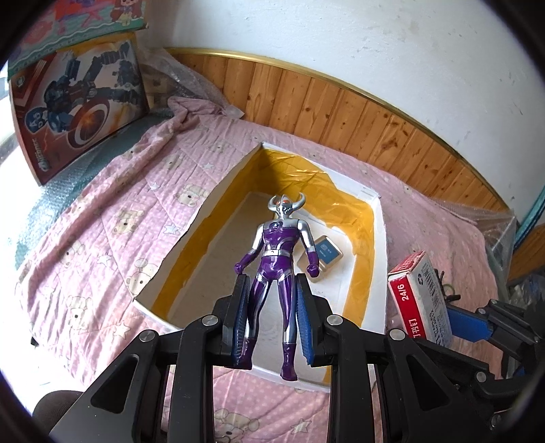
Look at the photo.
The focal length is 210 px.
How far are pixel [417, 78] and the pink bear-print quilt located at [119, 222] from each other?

33.2 inches

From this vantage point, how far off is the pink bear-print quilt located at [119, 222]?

12.0 inches

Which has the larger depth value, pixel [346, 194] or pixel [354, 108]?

Pixel [354, 108]

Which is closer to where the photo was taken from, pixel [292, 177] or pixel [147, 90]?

Pixel [292, 177]

